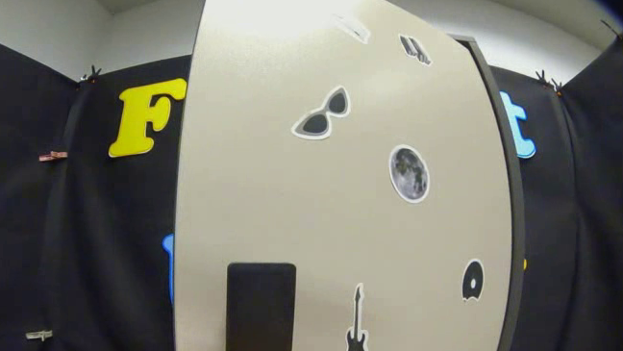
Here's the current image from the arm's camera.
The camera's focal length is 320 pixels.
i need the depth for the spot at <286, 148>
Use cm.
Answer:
approximately 18.5 cm
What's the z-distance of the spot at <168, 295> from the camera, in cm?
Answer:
approximately 77.2 cm
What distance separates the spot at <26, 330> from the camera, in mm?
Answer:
approximately 555 mm
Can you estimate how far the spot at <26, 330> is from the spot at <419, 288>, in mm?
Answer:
approximately 1162 mm
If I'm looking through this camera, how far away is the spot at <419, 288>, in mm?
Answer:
approximately 201 mm
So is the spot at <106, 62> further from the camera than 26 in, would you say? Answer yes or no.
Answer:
yes
